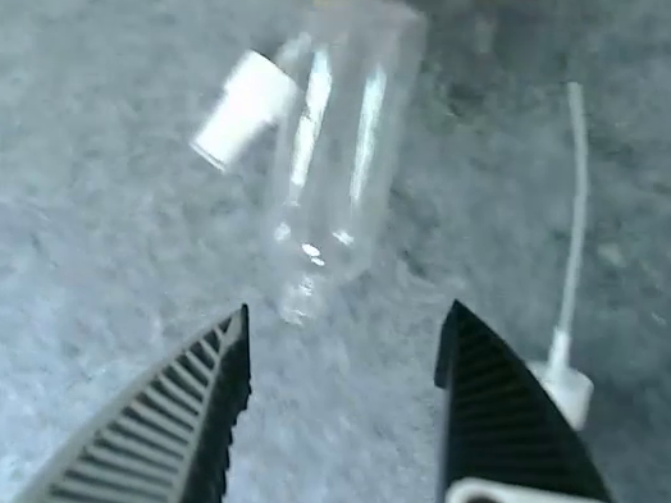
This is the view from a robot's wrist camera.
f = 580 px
pixel x=188, y=233 distance from pixel x=128, y=466 (cm) = 16
pixel x=318, y=260 to pixel x=128, y=466 depth separation (cm) = 15
pixel x=383, y=181–pixel x=386, y=357 distance (cm) = 7
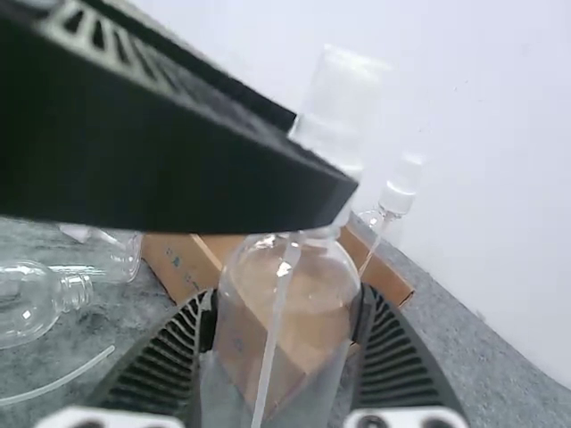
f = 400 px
pixel x=97, y=233 distance from pixel x=117, y=375 (cm) = 23
pixel x=508, y=308 to pixel x=153, y=299 depth separation (cm) = 18
pixel x=153, y=299–pixel x=336, y=291 distance (cm) = 18
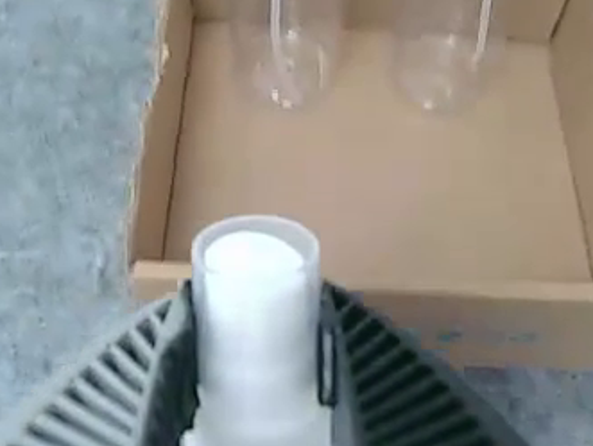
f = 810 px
pixel x=509, y=115 distance from pixel x=246, y=83 (cm) = 11
pixel x=344, y=115 to pixel x=140, y=334 depth separation (cm) = 20
pixel x=344, y=115–pixel x=473, y=240 distance (cm) = 7
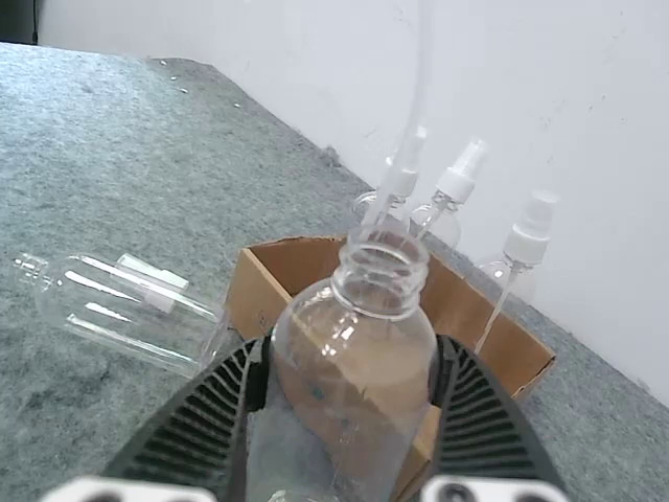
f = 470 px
pixel x=407, y=103 distance from pixel x=168, y=66 (cm) = 36
pixel x=585, y=462 to pixel x=115, y=336 depth separation (cm) = 6
pixel x=522, y=123–pixel x=115, y=336 distance (cm) = 40
